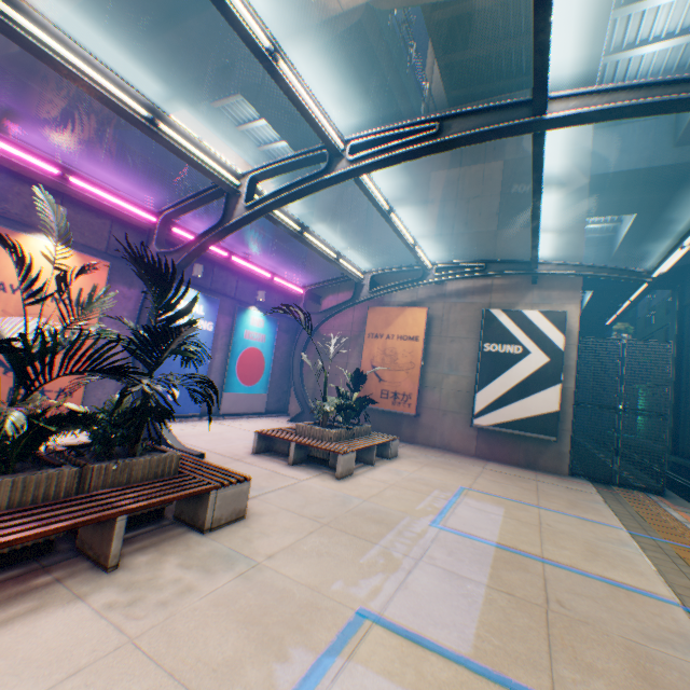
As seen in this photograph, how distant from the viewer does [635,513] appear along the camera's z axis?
27.5 ft

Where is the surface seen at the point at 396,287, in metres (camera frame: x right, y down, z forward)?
(2.09, -2.35, 14.06)

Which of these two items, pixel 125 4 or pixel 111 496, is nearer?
pixel 111 496

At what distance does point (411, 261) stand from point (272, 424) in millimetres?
9326

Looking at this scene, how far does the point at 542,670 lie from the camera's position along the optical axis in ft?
9.89

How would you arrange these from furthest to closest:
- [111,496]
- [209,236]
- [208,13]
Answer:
[208,13] > [209,236] > [111,496]

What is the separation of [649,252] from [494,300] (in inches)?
768

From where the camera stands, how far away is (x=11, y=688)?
2.25 meters

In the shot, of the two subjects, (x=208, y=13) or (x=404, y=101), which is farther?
(x=404, y=101)

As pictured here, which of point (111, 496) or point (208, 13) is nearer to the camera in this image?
point (111, 496)

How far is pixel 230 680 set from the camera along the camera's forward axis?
2.51 metres

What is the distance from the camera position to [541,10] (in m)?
3.94

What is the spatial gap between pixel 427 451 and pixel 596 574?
7.93 metres

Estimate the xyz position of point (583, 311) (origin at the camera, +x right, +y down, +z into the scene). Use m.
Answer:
(28.34, -4.03, 40.94)

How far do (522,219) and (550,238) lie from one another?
1.34 meters

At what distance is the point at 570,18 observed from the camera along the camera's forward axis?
10398 millimetres

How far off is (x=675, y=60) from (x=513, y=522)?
1755 cm

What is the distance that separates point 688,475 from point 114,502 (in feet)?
97.2

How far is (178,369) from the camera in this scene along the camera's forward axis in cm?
1173

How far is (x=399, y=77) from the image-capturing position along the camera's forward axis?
53.3 feet

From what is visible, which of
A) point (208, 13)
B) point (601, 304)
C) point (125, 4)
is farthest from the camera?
point (601, 304)

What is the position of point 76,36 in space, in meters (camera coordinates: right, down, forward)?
(-9.60, -11.02, 12.31)

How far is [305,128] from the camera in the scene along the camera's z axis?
16.6m
